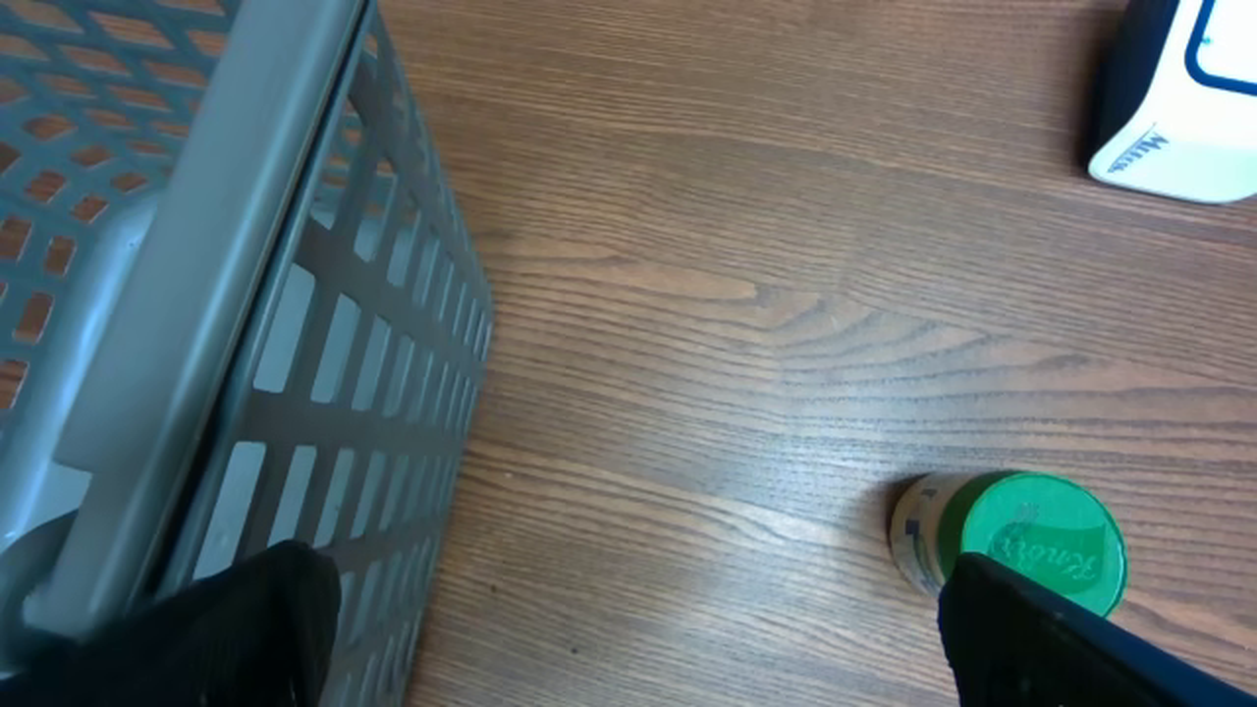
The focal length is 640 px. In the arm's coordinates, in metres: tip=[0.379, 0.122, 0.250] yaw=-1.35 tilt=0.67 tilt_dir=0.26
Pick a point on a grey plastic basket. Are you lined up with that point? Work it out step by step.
Grey plastic basket: at (246, 313)
Where the gripper would land, going straight down: (643, 517)
Gap right in the image ≈ -0.056 m
Gap up in the image ≈ 0.038 m
Image right, in the arm's axes = (cos(yaw), sin(yaw)) = (cos(-1.35), sin(-1.35)) = (0.219, -0.976)
Image up, in the arm's axes = (-sin(yaw), cos(yaw)) = (0.976, 0.219)
Move = gap right × image right + gap up × image up = -0.056 × (0.219, -0.976) + 0.038 × (0.976, 0.219) = (0.025, 0.063) m
Target = tip + move = (0.379, 0.122) + (0.025, 0.063) = (0.404, 0.185) m
Length of the move = √(0.025² + 0.063²) = 0.068 m
Lined up (within 0.02 m)? 0.068 ≥ 0.02, so no
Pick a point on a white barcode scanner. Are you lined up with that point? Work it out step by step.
White barcode scanner: at (1175, 101)
Where the gripper would land, going straight down: (643, 517)
Gap right in the image ≈ 0.267 m
Gap up in the image ≈ 0.206 m
Image right, in the arm's axes = (cos(yaw), sin(yaw)) = (cos(-1.35), sin(-1.35)) = (0.219, -0.976)
Image up, in the arm's axes = (-sin(yaw), cos(yaw)) = (0.976, 0.219)
Move = gap right × image right + gap up × image up = 0.267 × (0.219, -0.976) + 0.206 × (0.976, 0.219) = (0.260, -0.215) m
Target = tip + move = (0.379, 0.122) + (0.260, -0.215) = (0.639, -0.093) m
Length of the move = √(0.260² + (-0.215)²) = 0.337 m
Lined up (within 0.02 m)? 0.337 ≥ 0.02, so no
